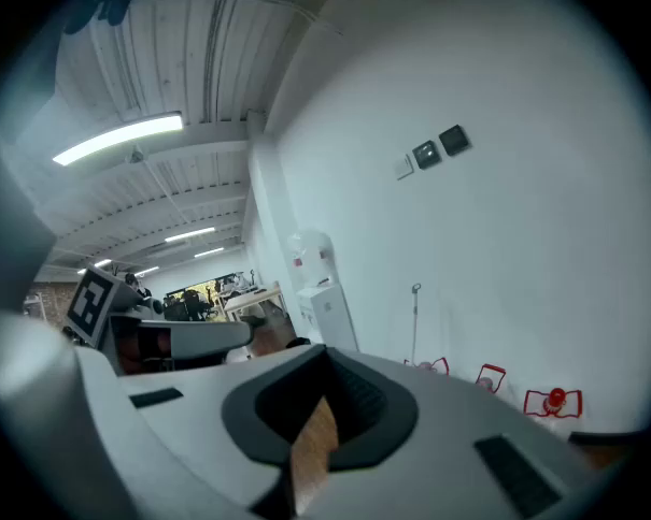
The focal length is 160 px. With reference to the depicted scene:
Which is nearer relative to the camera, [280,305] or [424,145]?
[424,145]

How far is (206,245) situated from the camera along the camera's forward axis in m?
5.13

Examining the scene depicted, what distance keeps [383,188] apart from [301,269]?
80.2 centimetres

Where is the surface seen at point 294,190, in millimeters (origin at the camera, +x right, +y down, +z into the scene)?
(-312, -694, 1534)

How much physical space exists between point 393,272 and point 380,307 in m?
0.28

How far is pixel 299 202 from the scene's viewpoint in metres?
1.50

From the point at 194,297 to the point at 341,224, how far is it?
3468mm

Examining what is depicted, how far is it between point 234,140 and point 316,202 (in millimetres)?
1444

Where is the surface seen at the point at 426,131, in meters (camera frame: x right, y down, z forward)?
(0.395, -0.506, 0.476)

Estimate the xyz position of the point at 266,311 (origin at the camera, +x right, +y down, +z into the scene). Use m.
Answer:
(-1.545, 1.333, 3.988)

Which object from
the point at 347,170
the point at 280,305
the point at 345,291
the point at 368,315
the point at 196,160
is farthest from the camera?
the point at 280,305

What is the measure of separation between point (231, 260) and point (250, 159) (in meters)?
4.81

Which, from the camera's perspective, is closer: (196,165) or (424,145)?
(424,145)

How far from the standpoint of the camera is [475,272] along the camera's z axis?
480 mm

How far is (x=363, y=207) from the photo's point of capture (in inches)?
34.66

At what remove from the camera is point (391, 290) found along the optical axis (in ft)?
2.83

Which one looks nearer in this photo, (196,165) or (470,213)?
(470,213)

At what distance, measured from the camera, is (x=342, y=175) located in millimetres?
939

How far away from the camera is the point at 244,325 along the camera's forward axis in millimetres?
149

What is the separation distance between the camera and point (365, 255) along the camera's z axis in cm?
96.6

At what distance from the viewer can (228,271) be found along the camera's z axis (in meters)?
5.51

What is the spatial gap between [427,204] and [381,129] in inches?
16.84

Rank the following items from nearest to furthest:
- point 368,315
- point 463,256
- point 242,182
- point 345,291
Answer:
1. point 463,256
2. point 368,315
3. point 345,291
4. point 242,182
